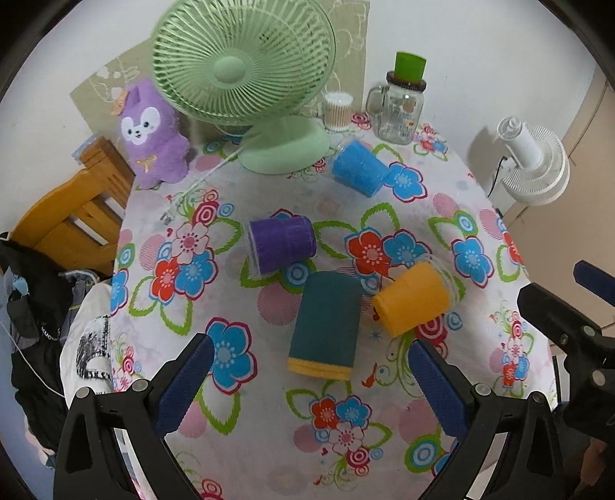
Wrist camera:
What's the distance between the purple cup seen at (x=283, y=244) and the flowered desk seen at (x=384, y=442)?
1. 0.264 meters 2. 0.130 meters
1
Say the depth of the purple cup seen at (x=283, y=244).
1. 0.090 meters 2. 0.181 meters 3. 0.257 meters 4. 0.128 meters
3
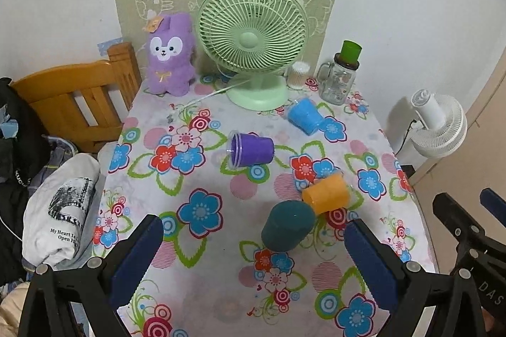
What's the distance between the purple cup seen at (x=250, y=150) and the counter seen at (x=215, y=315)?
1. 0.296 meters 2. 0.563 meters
1
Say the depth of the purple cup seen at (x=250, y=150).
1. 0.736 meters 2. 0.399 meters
2
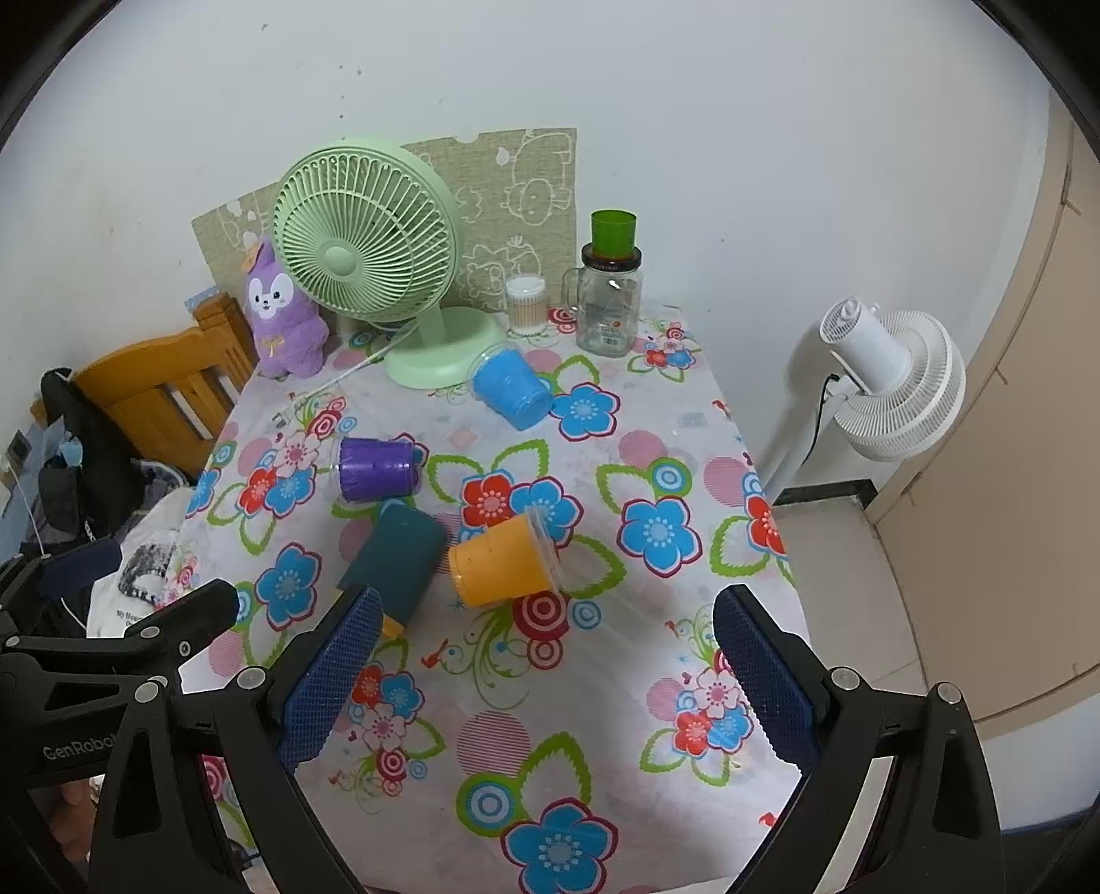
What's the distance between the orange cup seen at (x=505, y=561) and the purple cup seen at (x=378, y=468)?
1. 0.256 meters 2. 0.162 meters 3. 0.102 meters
2
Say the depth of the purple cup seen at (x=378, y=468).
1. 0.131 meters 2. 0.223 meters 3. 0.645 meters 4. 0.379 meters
4
